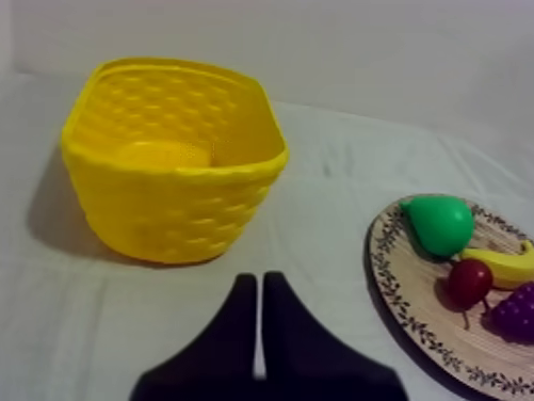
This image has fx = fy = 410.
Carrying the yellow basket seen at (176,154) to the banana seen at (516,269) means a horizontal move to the right in the frame.
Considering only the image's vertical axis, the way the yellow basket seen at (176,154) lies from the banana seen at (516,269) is up.
